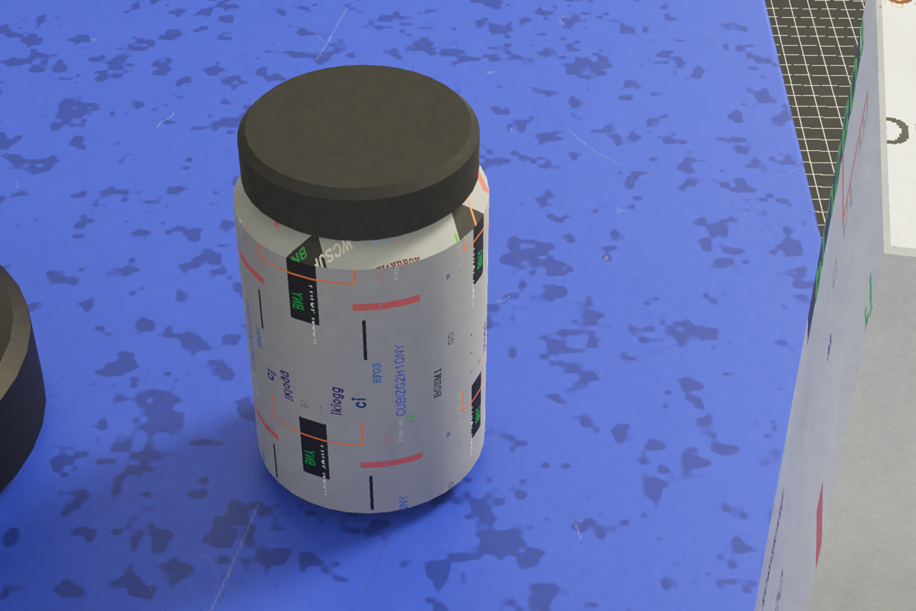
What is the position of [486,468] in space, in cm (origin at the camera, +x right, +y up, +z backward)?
(0.8, -4.5, -44.7)

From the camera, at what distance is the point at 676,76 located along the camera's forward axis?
609 mm

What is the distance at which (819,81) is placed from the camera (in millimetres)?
1879

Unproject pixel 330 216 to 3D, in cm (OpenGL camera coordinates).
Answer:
(-2.9, 2.0, -36.7)

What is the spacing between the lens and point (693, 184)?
55.4 centimetres

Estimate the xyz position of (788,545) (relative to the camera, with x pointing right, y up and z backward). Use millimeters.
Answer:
(65, -47, -315)

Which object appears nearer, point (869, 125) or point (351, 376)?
point (869, 125)

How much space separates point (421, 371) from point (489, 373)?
0.081 meters

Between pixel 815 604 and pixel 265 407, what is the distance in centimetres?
19.4

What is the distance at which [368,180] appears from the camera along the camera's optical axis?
367 mm

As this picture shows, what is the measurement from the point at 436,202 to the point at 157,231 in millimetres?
185

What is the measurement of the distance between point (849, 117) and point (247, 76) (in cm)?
35.3

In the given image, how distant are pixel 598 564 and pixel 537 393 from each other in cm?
6.8

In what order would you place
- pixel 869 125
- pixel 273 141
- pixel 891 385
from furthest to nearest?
1. pixel 273 141
2. pixel 869 125
3. pixel 891 385

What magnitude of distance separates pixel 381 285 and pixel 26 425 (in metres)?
0.124

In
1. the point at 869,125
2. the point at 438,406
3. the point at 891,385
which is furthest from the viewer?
the point at 438,406

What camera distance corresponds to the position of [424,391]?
403mm

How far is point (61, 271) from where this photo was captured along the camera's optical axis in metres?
0.515

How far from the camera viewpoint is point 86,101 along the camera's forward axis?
0.594 m

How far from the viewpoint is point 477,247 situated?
1.288 ft

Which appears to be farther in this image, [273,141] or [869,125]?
[273,141]

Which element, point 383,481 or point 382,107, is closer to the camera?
point 382,107

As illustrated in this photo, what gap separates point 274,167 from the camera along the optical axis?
0.370 meters
